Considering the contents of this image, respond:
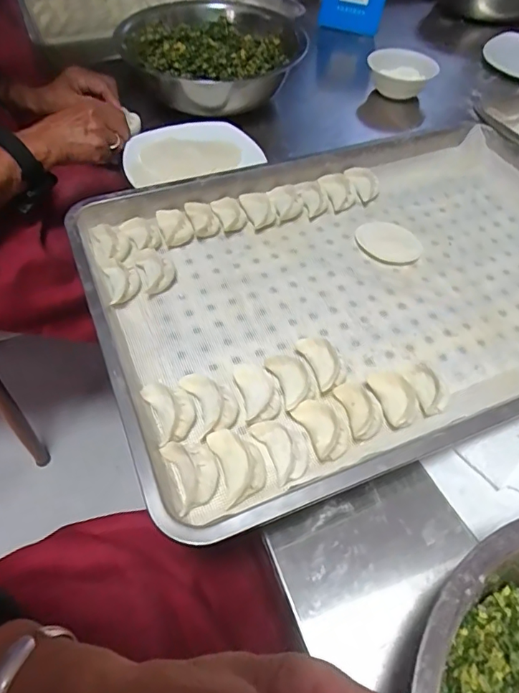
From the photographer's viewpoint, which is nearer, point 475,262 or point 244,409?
point 244,409

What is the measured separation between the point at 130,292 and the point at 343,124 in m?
0.521

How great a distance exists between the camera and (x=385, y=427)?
1.394 ft

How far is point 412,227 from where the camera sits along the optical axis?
2.009 feet

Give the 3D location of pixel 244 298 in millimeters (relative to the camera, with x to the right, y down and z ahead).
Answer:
(-17, -52, 523)

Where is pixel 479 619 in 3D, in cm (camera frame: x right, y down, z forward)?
(13.4, 16.6, 30.5)

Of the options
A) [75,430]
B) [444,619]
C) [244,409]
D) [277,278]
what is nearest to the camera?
[444,619]

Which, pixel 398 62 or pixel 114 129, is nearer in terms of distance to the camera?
pixel 114 129

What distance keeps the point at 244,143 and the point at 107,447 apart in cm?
75.6

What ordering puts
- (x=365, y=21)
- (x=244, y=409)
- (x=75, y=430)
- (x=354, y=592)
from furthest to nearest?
(x=75, y=430), (x=365, y=21), (x=244, y=409), (x=354, y=592)

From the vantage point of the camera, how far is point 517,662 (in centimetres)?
29.6

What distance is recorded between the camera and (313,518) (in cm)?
39.0

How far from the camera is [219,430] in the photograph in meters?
0.404

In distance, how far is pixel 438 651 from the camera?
0.886 ft

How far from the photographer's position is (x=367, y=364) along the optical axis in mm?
480

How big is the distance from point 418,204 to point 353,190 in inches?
3.86

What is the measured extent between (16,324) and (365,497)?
52.0cm

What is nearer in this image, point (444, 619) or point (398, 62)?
point (444, 619)

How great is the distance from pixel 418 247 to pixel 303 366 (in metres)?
0.254

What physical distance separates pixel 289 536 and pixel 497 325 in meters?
0.315

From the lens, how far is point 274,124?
79.0 cm

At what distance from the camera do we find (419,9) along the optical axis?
1.143 m

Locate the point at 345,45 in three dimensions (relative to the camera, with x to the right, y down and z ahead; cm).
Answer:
(18.0, -62.7, 99.7)
